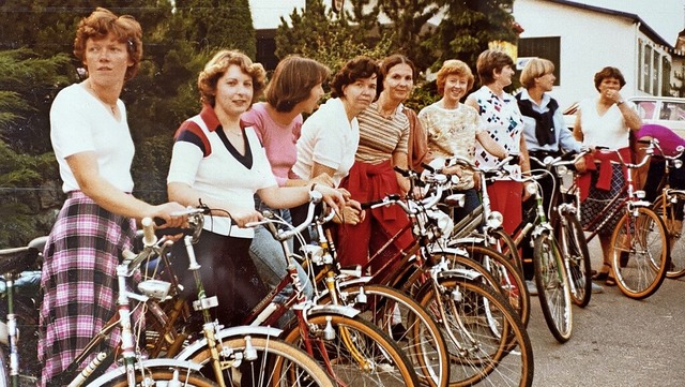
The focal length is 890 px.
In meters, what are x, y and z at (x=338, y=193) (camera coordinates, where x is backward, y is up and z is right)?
(-3.34, 0.00, -0.01)

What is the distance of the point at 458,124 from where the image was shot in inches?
201

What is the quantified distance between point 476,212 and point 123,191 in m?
2.08

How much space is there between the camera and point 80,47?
3346 millimetres

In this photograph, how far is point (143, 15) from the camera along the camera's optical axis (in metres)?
3.56

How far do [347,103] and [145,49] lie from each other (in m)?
1.12

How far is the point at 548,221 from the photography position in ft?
17.1

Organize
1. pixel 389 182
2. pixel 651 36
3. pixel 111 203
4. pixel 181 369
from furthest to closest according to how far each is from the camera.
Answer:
1. pixel 651 36
2. pixel 389 182
3. pixel 111 203
4. pixel 181 369

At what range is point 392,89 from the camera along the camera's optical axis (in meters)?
4.48

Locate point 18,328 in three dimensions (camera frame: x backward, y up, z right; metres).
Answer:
(-3.36, -0.51, -1.22)

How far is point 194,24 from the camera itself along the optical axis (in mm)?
3797

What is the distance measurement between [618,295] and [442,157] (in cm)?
172

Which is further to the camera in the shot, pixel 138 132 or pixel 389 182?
pixel 389 182

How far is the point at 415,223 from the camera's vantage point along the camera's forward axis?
3.83 meters

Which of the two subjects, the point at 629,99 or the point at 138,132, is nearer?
the point at 138,132

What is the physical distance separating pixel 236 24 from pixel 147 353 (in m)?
1.51

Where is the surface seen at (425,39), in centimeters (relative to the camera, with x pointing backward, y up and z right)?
(-485, 84, 45)

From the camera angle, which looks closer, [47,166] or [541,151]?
[47,166]

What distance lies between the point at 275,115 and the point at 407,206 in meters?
0.69

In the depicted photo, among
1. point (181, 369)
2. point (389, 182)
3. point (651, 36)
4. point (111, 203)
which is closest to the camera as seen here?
point (181, 369)

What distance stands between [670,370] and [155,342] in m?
2.59

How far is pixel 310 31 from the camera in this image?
4312mm

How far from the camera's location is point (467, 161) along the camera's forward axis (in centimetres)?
450
